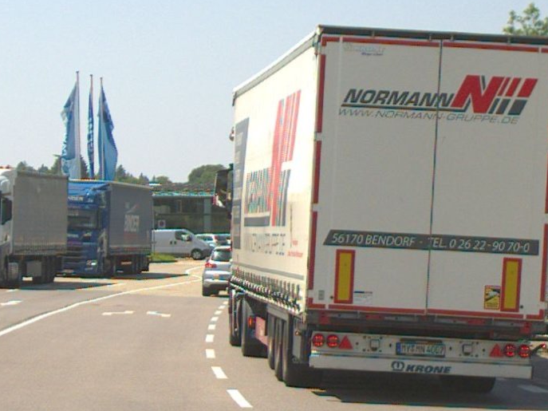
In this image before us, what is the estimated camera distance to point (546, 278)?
28310 mm

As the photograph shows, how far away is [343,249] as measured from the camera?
28304 mm

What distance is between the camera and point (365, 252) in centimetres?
2827

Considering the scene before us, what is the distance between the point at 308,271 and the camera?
1237 inches

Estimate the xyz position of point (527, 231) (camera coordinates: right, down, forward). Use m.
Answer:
(2.60, 0.27, 28.31)

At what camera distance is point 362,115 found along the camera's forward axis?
92.6ft

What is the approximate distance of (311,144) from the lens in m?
31.6

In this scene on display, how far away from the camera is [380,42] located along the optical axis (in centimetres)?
2815

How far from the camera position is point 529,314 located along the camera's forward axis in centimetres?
2830

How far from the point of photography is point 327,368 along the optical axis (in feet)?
101

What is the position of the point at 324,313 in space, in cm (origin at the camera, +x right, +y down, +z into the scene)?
(53, 113, 2901)
